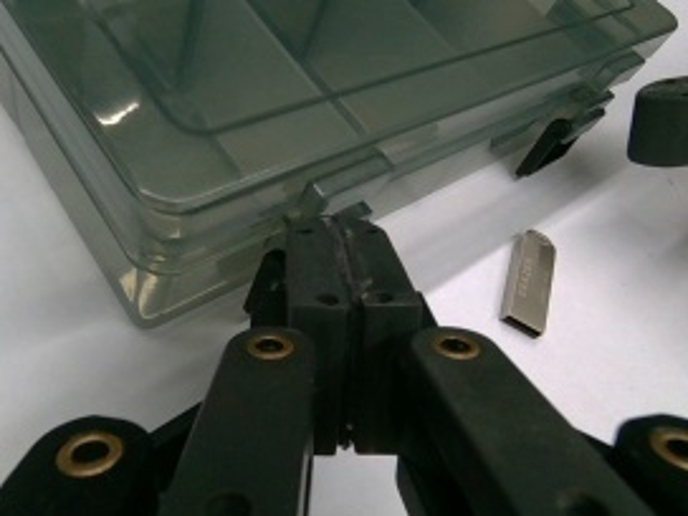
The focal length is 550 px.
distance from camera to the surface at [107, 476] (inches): 2.1
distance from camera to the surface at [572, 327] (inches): 7.0
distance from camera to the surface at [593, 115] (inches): 7.5
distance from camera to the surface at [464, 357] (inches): 2.8
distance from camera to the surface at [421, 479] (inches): 3.0
